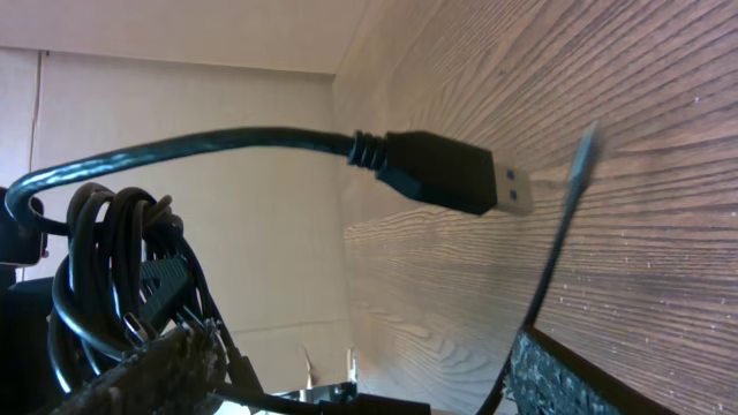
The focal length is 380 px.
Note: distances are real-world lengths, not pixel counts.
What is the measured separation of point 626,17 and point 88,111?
3.227 feet

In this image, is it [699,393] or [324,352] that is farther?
[324,352]

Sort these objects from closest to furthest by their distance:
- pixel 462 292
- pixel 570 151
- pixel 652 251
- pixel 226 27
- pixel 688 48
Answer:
pixel 688 48
pixel 652 251
pixel 570 151
pixel 462 292
pixel 226 27

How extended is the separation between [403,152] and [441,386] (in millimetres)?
450

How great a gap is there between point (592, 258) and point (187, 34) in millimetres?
773

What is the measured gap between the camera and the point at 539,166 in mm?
283

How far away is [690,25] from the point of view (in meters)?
0.180

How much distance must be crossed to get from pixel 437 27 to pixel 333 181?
1.922ft

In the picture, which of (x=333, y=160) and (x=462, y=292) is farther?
(x=333, y=160)

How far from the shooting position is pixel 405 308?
1.852ft

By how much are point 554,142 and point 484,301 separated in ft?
0.551

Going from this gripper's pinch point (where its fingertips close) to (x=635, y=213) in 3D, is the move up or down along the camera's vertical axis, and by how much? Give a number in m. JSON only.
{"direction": "up", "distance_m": 0.030}

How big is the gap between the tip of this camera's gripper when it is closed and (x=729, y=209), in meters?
0.185

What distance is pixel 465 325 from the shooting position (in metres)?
0.399

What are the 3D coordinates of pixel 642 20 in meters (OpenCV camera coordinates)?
(0.151, -0.101, 0.201)

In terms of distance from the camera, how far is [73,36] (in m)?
0.701

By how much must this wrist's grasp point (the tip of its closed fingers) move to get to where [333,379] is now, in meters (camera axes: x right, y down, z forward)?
(-0.077, 0.384, 0.802)

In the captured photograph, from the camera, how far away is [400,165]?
89 millimetres

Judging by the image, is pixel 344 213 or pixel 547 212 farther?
pixel 344 213

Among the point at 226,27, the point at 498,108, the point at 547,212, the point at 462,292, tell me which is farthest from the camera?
the point at 226,27

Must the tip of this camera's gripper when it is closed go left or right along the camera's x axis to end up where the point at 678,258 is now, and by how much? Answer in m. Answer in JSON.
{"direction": "right", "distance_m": 0.161}

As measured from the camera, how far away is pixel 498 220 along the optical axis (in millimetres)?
333

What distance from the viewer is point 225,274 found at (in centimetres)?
86.2

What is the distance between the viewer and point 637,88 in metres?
0.207

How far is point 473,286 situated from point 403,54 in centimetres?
33.1

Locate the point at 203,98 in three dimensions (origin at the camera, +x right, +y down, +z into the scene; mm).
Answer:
(-390, -257, 896)

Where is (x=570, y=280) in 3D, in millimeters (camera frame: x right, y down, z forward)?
(143, 52, 259)
